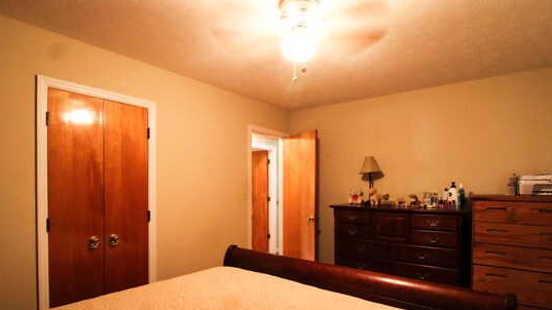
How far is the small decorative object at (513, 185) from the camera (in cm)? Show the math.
Endpoints: (514, 172), (513, 195)
Physical span ≈ 21.3 cm
Apparent span = √((514 - 513)² + (195 - 172)²) = 23 px
Focal length ≈ 300 px
Depth = focal length × physical span / apparent span = 300 × 21.3 / 23 = 277.8 cm
